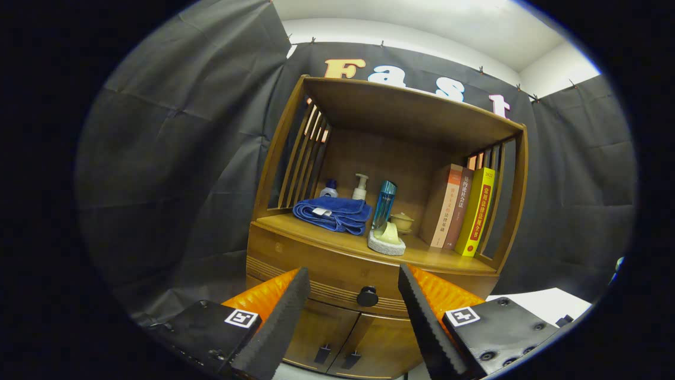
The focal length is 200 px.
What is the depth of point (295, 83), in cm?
105.2
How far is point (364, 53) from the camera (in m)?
1.064
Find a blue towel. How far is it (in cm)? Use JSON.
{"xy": [350, 211], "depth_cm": 50.5}
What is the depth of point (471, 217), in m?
0.467
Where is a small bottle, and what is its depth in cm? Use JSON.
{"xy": [387, 193], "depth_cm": 65.3}
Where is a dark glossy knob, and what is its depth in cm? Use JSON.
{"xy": [366, 297], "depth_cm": 30.2}
